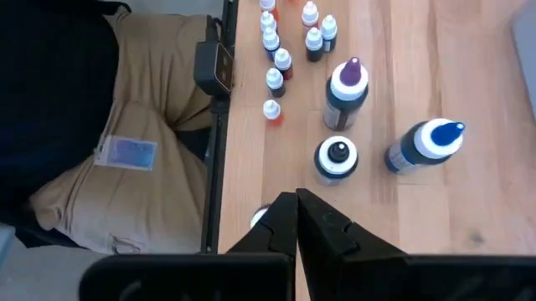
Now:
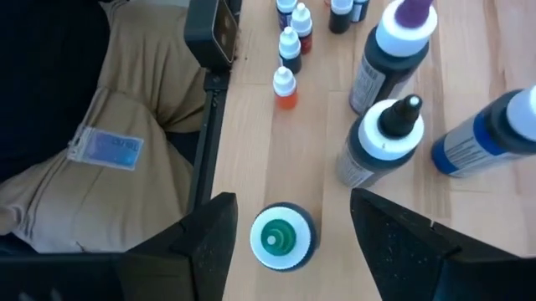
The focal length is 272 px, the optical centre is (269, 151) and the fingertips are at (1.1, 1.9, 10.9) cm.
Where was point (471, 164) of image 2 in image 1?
[405, 167]
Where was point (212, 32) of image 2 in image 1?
[214, 74]
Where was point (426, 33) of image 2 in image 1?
[362, 87]
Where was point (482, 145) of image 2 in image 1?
[405, 158]
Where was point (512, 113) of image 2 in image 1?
[416, 140]
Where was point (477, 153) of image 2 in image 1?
[405, 162]
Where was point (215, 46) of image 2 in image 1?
[217, 83]
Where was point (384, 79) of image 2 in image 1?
[340, 112]
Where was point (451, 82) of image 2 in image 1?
[401, 99]
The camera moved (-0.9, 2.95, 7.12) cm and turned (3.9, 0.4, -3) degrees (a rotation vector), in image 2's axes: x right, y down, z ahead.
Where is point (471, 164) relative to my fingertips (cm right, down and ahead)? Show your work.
Match in image 1: (405, 167)
Lens distortion: small
Without the rotation = (405, 167) rotated by (-3.9, -0.4, 3) degrees = (402, 193)
Parallax in x = 402 − 471 = -69 px
Pixels from centre = 402 − 269 = 133 px
Depth = (focal length × move right − pixels from centre × move ahead) ÷ parallax = (272 × (-0.9) − 133 × 7.12) ÷ (-69) = (-244.8 − 946.96) ÷ (-69) = -1191.76 ÷ (-69) = 17.3 cm
Right of the camera ≈ 13.1 cm
Down from the camera ≈ 0.8 cm
From the fingertips = (right, down, depth) − fingertips = (13.1, 0.8, 17.3) − (1.1, 1.9, 10.9) = (12.0, -1.1, 6.4) cm
Would closing now pinch that exact spot? no
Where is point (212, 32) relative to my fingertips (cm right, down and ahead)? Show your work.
Match in image 1: (214, 74)
Lens distortion: small
Without the rotation = (214, 74) rotated by (-3.9, -0.4, 3) degrees = (217, 91)
Parallax in y = 91 − 32 = 59 px
Pixels from centre = 91 − 151 = -60 px
Depth = (focal length × move down − pixels from centre × move ahead) ÷ parallax = (272 × 2.95 − (-60) × 7.12) ÷ 59 = (802.4 − (-427.2)) ÷ 59 = 1229.6 ÷ 59 = 20.8 cm
Right of the camera = (x − centre x) × depth ÷ focal length = (212 − 269) × 20.8 ÷ 272 = -4.4 cm
Down from the camera = (y − centre y) × depth ÷ focal length = (32 − 151) × 20.8 ÷ 272 = -9.1 cm
From the fingertips = (right, down, depth) − fingertips = (-4.4, -9.1, 20.8) − (1.1, 1.9, 10.9) = (-5.5, -11.0, 9.9) cm
Would closing now pinch that exact spot? no
